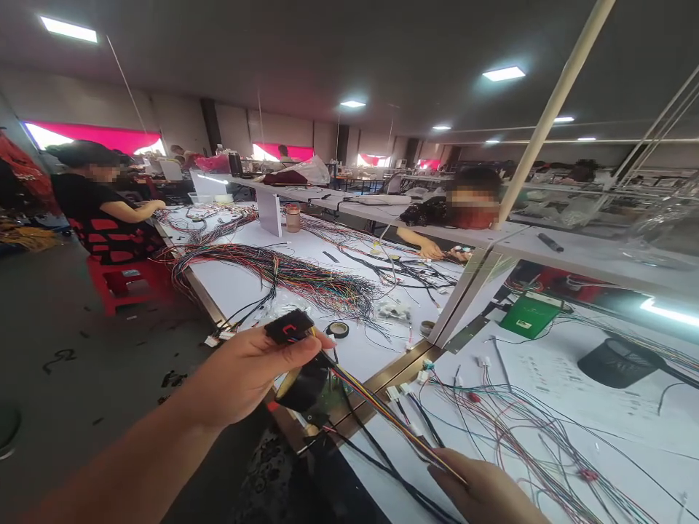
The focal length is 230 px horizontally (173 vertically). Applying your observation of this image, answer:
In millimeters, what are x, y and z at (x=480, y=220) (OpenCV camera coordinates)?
(261, -112, 472)

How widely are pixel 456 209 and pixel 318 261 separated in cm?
61.0

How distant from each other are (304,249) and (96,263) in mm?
1397

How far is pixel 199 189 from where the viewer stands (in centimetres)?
187.2

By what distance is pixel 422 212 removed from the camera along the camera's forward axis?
0.465m

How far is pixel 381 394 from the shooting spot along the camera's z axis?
1.445 ft

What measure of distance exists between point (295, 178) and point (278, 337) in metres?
1.056

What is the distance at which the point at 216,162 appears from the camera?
4.416 feet

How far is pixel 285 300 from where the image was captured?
618 millimetres

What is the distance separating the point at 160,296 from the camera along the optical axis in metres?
1.650

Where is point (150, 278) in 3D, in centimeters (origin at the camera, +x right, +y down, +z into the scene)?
(-140.0, 15.0, 155.4)

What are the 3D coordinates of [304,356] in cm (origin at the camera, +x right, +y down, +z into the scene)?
(-3.5, 9.8, 17.8)

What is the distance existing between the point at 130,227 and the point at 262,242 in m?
0.912

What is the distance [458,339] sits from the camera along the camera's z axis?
1.991 ft

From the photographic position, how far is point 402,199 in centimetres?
68.7

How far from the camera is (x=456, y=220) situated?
18.56 inches
